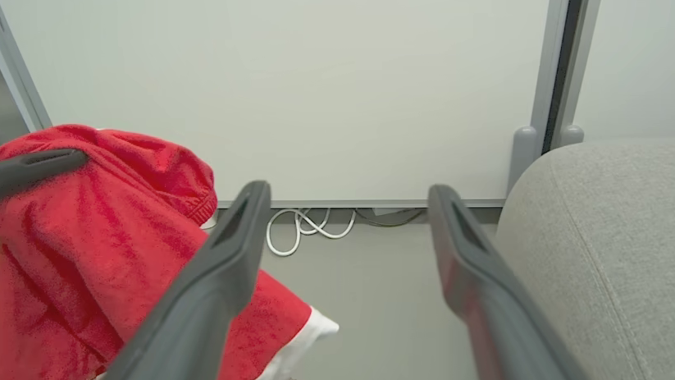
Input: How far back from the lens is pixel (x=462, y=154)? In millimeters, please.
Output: 759 mm
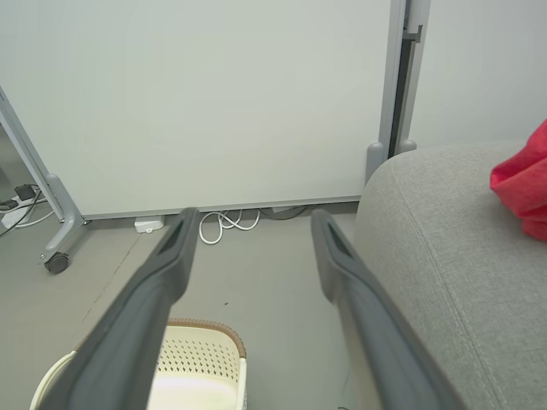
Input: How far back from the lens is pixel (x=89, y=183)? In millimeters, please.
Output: 830 mm
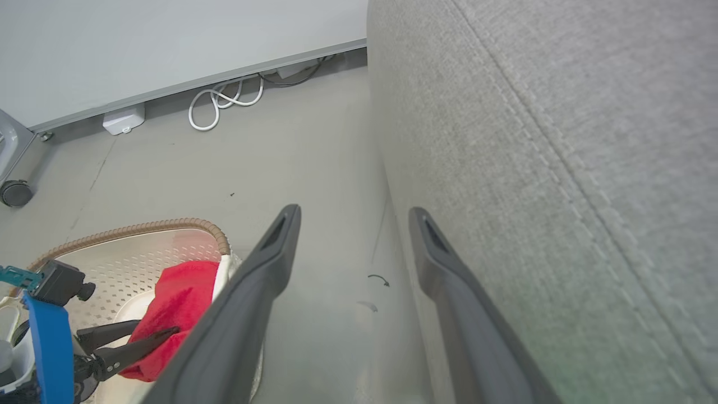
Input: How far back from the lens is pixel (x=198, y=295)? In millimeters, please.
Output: 315 mm
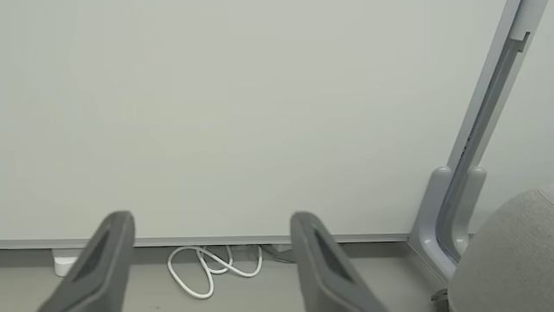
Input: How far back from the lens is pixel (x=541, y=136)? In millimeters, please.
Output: 897 mm
